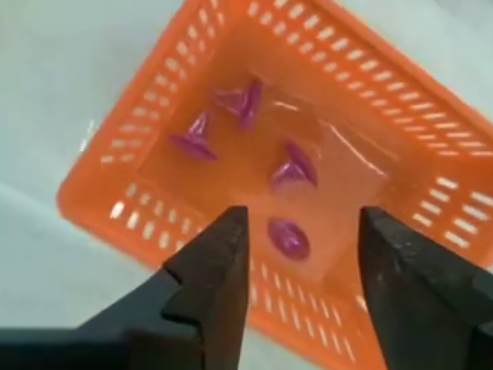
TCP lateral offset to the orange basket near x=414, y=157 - 6 centimeters to the right
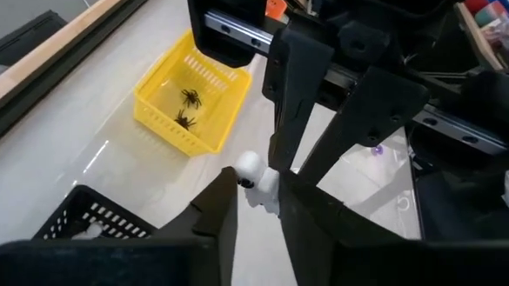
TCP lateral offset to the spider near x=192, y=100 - 7 centimeters to the left
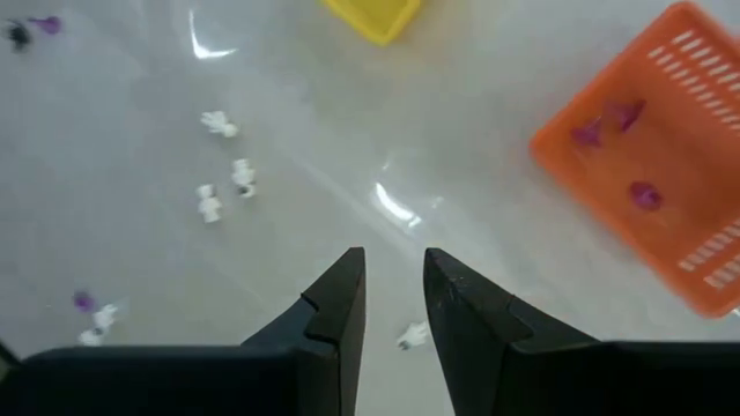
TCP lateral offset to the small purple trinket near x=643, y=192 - 19 centimeters to the right
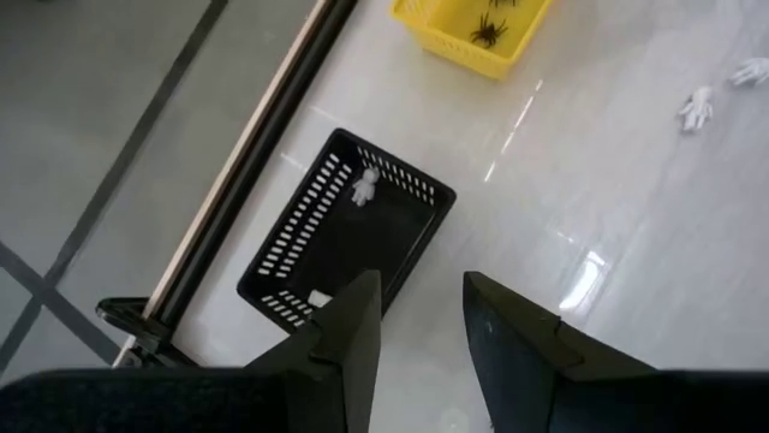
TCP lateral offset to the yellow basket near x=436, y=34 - 3 centimeters to the right
